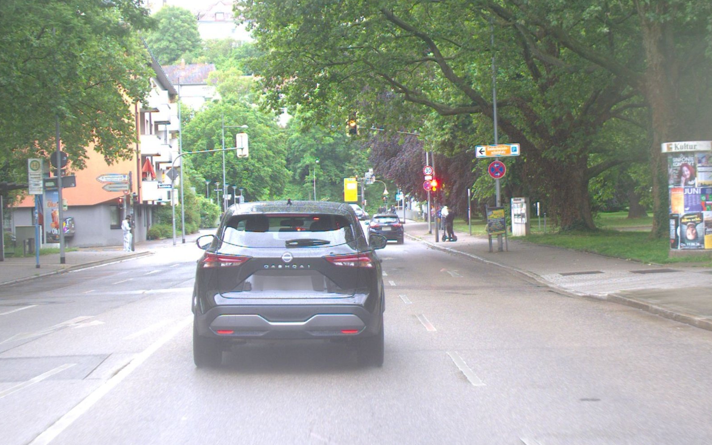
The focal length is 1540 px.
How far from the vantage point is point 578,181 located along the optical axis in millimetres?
62539

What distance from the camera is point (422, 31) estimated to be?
2344 inches

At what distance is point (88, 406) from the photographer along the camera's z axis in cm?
1188

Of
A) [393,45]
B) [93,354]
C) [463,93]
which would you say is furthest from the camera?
[463,93]

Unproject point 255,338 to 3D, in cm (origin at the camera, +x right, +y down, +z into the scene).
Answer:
(-89, 103, 1363)

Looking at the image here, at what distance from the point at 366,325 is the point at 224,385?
136 centimetres

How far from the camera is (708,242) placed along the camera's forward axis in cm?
3663

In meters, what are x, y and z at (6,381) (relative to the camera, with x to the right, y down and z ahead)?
(-3.21, 1.44, 14.01)

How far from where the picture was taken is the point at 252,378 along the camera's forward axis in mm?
13917

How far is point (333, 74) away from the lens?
6463cm

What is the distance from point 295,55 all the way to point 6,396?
51.1m

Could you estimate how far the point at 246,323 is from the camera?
13602 millimetres

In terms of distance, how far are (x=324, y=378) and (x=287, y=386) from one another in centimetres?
57

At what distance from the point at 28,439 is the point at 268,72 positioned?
52.6 m

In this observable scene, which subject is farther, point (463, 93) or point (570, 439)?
point (463, 93)

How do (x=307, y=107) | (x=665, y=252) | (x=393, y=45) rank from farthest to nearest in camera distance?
(x=307, y=107) → (x=393, y=45) → (x=665, y=252)

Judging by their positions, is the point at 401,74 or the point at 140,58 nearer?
the point at 140,58

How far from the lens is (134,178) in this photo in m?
74.5

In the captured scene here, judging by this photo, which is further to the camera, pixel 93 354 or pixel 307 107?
pixel 307 107

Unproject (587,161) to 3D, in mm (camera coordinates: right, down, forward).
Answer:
(9401, -2460, 62550)

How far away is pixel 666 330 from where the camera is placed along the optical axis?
736 inches

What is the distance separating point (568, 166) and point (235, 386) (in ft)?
164

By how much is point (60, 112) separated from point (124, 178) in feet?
75.4
